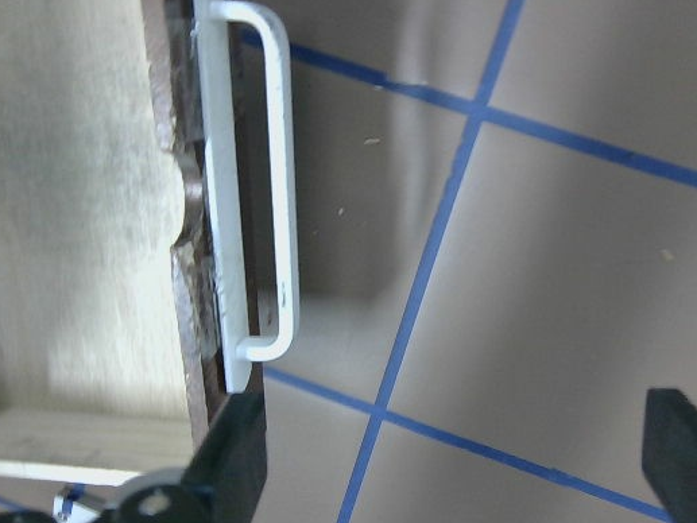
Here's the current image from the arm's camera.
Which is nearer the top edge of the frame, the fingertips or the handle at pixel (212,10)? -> The handle at pixel (212,10).
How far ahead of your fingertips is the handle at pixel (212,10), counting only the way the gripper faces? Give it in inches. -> 4.9 in.
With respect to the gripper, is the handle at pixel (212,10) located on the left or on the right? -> Left.
